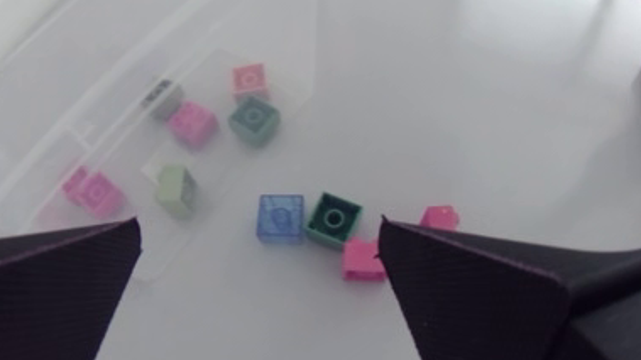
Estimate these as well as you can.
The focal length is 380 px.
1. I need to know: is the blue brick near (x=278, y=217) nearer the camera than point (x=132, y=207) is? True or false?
false
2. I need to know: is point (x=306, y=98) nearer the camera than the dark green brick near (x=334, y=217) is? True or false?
false
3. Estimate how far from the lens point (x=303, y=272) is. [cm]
Point (x=303, y=272) sits about 27.2 cm away.
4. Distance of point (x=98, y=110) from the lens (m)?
Its depth is about 0.130 m.
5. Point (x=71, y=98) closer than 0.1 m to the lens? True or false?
false
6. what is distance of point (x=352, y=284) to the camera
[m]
0.266 m.
